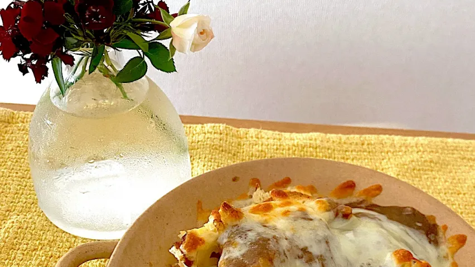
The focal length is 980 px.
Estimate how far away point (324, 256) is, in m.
0.512
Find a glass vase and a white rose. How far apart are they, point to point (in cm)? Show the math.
Glass vase: at (105, 154), depth ≈ 59.0 cm
White rose: at (190, 32), depth ≈ 53.7 cm
Gap in the image plane ≈ 8.5 cm
Depth gap = 59.0 - 53.7 = 5.3 cm
Total distance = √(gap in the image plane² + depth gap²) = √(8.5² + 5.3²) = 10.0 cm
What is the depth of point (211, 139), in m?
0.735
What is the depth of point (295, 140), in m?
0.740
